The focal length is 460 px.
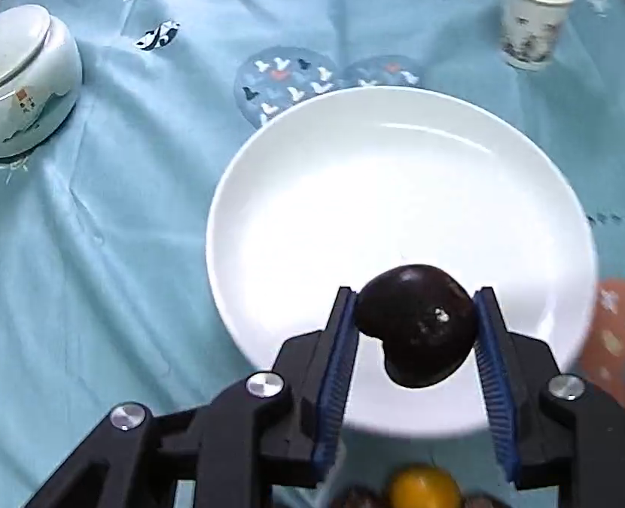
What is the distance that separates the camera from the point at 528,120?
361mm

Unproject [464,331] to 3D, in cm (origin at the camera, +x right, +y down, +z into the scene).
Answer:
(3.7, 2.0, 10.9)

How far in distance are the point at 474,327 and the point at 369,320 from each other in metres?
0.027

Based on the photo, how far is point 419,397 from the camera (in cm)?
25.7

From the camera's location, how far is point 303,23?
409 mm

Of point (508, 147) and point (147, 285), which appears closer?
point (147, 285)

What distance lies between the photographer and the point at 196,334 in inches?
11.10

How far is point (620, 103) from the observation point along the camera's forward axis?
36.9cm

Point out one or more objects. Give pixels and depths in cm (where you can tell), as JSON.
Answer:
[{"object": "paper cup", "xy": [532, 20], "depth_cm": 34.3}, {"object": "dark plum", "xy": [416, 334], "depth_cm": 11.0}, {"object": "lidded pale ceramic jar", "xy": [15, 84]}, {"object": "empty white plate", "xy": [399, 171], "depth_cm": 33.2}]

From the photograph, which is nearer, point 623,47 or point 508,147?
point 508,147

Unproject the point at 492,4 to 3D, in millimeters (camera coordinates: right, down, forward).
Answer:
(192, -276, 429)

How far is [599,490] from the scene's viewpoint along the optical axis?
51 millimetres

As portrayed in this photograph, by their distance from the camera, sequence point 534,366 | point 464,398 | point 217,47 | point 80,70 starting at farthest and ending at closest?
point 217,47 → point 80,70 → point 464,398 → point 534,366

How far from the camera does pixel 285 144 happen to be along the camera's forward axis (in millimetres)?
323

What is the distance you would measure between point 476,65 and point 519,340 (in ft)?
1.216

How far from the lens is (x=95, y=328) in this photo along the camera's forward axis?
0.920 feet

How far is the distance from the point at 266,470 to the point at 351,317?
4.9 centimetres

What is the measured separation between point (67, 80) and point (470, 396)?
38.3 centimetres
